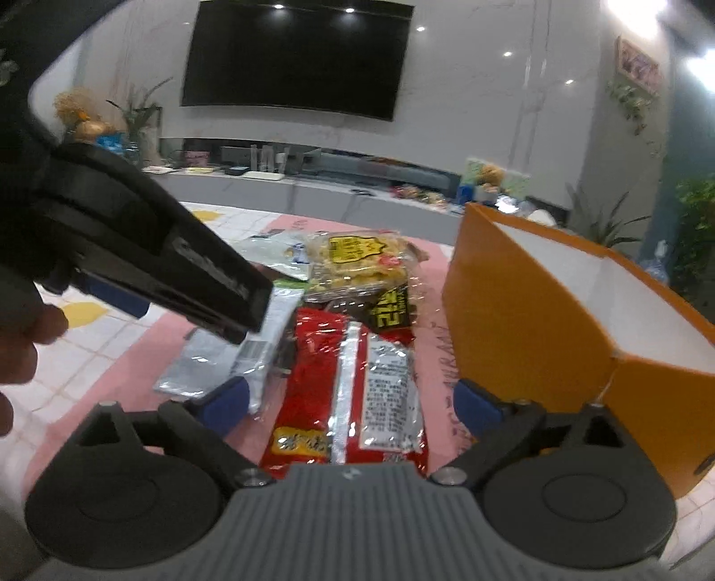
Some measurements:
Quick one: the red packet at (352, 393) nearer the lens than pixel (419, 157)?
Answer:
yep
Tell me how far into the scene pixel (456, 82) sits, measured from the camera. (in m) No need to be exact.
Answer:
It's 1.46 meters away.
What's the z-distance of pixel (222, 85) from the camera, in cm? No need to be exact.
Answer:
I'd say 145 centimeters.
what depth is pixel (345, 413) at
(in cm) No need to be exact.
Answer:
Depth: 17 centimeters.
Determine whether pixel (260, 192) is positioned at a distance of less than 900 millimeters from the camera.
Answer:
nope
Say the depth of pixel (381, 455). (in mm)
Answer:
Roughly 160 millimeters from the viewpoint.
